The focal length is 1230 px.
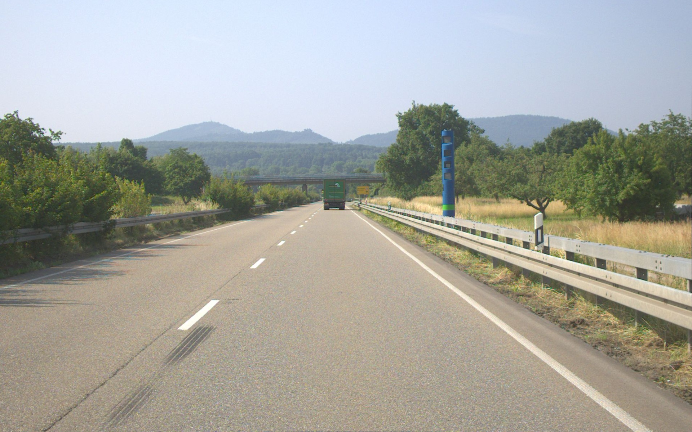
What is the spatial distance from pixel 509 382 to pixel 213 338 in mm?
3998

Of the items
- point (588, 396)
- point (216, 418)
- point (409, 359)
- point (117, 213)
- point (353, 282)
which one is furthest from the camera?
point (117, 213)

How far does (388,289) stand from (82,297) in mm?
4892

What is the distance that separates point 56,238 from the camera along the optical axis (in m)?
31.4

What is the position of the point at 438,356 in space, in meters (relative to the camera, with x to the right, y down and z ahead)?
(0.91, 1.38, 11.81)

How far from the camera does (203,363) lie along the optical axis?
11241 millimetres

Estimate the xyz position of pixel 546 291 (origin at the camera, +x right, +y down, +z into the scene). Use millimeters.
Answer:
(3319, 1296, 20177)

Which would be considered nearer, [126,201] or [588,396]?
[588,396]

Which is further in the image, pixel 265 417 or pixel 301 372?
pixel 301 372

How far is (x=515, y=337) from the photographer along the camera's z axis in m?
13.5

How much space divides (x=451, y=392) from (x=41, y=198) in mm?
22376

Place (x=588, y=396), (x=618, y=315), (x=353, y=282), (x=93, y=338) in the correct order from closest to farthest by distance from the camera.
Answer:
(x=588, y=396), (x=93, y=338), (x=618, y=315), (x=353, y=282)

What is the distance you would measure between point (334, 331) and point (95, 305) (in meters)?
4.53

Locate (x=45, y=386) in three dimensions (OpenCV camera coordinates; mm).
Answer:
(-2365, 1378, 9794)

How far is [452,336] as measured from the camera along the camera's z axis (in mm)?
13467

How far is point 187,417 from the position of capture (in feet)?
28.0

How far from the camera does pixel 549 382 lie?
10207 mm

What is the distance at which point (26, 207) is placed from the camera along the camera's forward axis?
26080 mm

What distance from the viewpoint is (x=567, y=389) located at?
9.85 metres

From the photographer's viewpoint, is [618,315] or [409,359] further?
[618,315]

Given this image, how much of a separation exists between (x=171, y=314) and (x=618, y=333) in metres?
5.59

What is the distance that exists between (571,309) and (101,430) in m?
10.2

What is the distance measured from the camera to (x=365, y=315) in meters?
15.8
